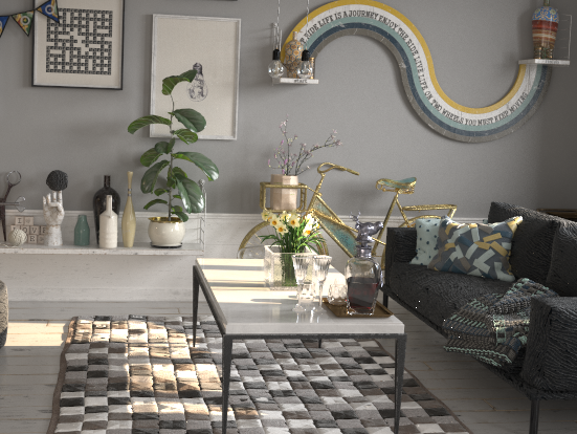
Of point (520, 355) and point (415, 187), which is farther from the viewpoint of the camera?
point (415, 187)

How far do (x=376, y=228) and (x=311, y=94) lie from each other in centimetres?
264

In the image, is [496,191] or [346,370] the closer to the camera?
[346,370]

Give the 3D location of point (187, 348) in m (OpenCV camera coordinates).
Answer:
(-0.54, 0.70, 4.99)

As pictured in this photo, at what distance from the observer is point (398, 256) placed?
5829 mm

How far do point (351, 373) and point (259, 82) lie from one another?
2.31 metres

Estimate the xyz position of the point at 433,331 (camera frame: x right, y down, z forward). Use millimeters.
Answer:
(881, 697, 5695)

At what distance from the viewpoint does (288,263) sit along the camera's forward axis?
4.19 meters

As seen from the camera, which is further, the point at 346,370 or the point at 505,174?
the point at 505,174

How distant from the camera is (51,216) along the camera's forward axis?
5.84 meters

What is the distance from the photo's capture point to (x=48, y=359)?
477 cm

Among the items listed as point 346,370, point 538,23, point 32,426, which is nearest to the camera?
point 32,426

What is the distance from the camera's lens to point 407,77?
6321 millimetres

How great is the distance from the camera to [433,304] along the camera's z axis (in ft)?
16.3

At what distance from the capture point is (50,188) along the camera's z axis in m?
5.83

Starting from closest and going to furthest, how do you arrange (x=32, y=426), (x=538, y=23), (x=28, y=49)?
(x=32, y=426)
(x=28, y=49)
(x=538, y=23)

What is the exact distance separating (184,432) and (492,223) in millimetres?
2443

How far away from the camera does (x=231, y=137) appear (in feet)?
20.2

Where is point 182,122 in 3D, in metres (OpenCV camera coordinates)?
(-0.66, -0.59, 5.73)

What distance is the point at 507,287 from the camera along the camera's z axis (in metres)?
5.01

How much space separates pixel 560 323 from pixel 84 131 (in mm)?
3443

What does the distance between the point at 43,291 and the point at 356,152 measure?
2.29 metres

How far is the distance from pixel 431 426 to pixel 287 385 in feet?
2.57
